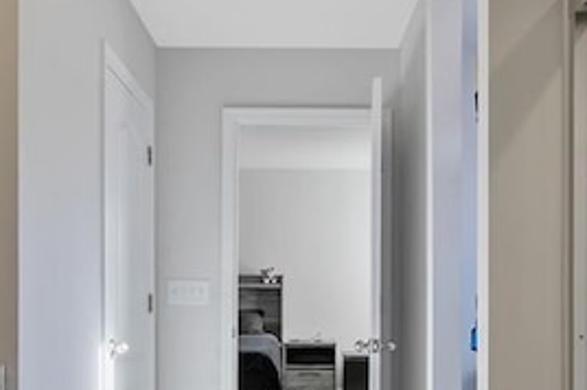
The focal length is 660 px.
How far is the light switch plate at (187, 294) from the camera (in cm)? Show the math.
Edge pixels: (166, 293), (209, 293)
Physical span ≈ 22.8 cm
Span in the image = 209 − 166 = 43 px
Distance from the camera = focal length × physical span / span in the image = 660 × 22.8 / 43 = 350.0 cm
